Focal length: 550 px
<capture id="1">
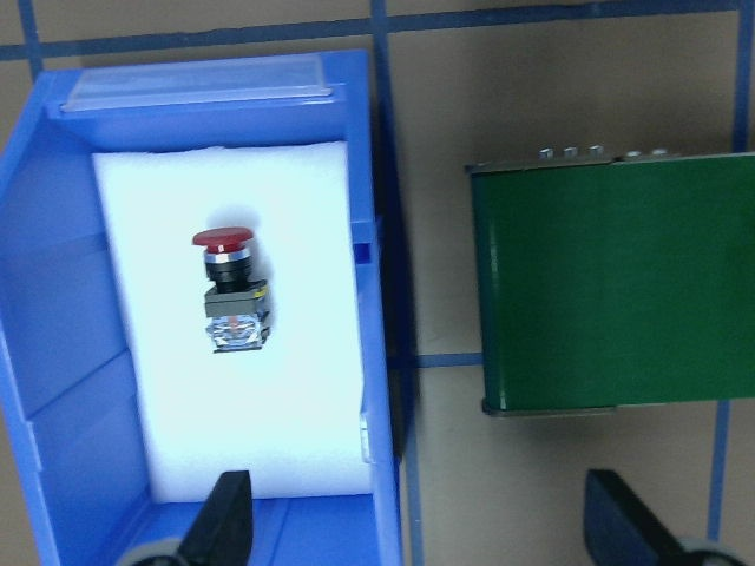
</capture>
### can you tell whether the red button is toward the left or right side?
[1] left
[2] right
1

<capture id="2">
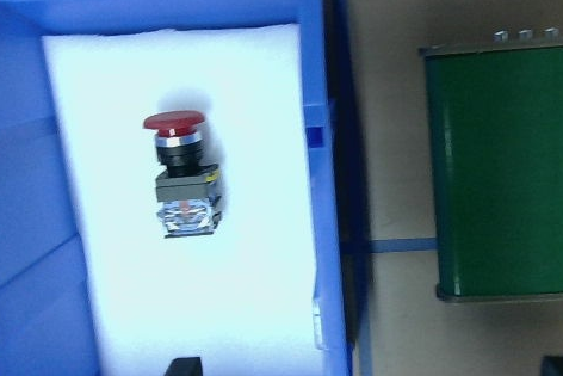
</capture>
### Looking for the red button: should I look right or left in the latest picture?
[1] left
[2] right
1

